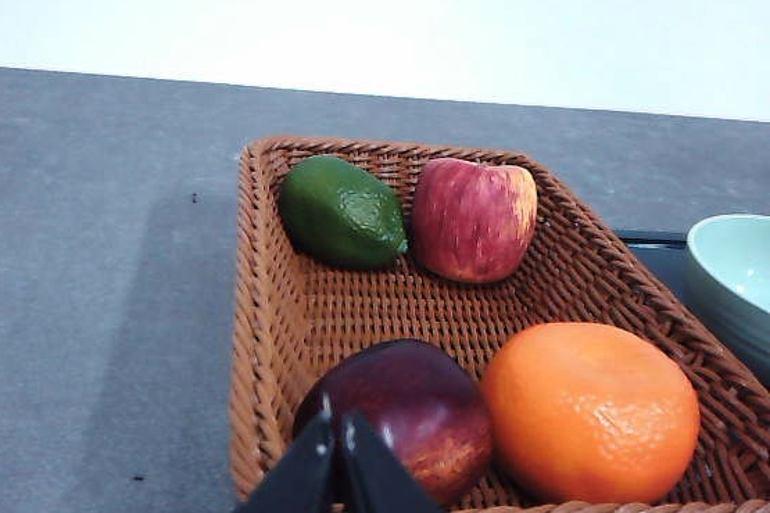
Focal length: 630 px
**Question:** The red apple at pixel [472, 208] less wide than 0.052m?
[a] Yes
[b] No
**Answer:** b

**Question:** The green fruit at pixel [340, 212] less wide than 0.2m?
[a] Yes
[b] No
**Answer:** a

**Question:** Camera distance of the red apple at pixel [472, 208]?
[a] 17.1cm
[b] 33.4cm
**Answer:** b

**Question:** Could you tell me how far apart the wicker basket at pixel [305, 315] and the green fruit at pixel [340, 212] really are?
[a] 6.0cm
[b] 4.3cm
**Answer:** a

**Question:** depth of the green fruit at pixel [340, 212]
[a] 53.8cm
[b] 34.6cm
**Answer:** b

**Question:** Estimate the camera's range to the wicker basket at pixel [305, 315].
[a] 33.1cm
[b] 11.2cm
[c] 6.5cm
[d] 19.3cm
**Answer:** a

